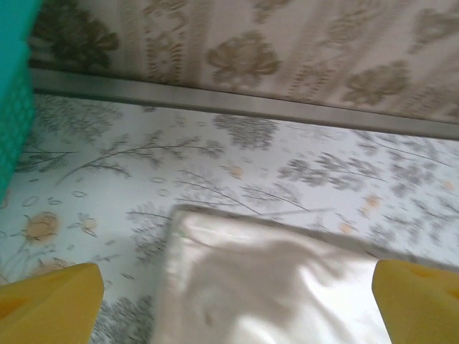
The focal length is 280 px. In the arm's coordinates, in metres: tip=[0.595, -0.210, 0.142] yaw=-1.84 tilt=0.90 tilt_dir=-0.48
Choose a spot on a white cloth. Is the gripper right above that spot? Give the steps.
White cloth: pixel (242, 282)
Spot straight below the gripper: (196, 286)
Offset right in the image: about 0.030 m
Offset up in the image: about 0.002 m
Image right, in the arm's axes = (cos(yaw), sin(yaw)) = (cos(-1.84), sin(-1.84)) = (-0.266, -0.964)
Image up, in the arm's axes = (-sin(yaw), cos(yaw)) = (0.964, -0.266)
Move = offset right * image right + offset up * image up = 0.030 * (-0.266, -0.964) + 0.002 * (0.964, -0.266) = (-0.006, -0.029) m
New position = tip + move = (0.595, -0.210) + (-0.006, -0.029) = (0.589, -0.239) m
Distance to move = sqrt((-0.006)^2 + (-0.029)^2) = 0.030 m
Lined up (within 0.02 m)? 0.030 >= 0.02, so no
